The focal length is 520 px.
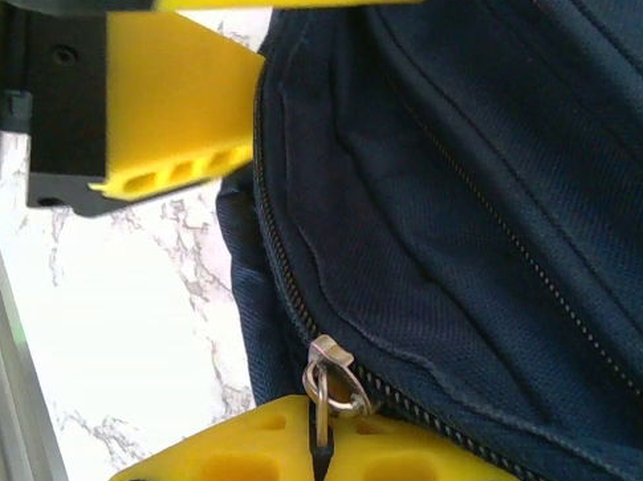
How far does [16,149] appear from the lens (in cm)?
27.4

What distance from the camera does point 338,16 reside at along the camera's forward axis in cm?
14.4

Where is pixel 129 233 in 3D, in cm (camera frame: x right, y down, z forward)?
(-8.2, -0.3, 22.1)

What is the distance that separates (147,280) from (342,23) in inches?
4.90

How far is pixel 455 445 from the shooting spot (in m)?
0.074

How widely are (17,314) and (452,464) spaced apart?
0.722ft

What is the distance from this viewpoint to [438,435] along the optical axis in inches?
3.05

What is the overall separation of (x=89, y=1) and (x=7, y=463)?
0.203 meters

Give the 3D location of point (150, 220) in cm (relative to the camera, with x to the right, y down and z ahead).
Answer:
(-7.3, -0.8, 22.0)

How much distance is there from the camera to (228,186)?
0.151 metres

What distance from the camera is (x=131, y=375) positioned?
0.193 metres

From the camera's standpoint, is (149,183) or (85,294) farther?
(85,294)

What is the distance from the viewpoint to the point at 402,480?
7.3 cm

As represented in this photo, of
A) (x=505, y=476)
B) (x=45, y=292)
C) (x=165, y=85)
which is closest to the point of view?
(x=505, y=476)

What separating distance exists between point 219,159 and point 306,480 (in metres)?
0.085

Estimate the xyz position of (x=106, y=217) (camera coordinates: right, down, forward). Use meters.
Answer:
(-0.095, -0.010, 0.230)

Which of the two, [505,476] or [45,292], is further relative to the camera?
[45,292]

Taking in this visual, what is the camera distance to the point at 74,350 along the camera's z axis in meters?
0.206

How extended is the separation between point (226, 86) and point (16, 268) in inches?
6.63

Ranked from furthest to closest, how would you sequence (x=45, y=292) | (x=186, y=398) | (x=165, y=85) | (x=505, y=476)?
(x=45, y=292), (x=186, y=398), (x=165, y=85), (x=505, y=476)

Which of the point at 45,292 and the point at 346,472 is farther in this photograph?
the point at 45,292

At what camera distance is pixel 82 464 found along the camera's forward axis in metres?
0.184

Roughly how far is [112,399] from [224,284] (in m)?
0.059
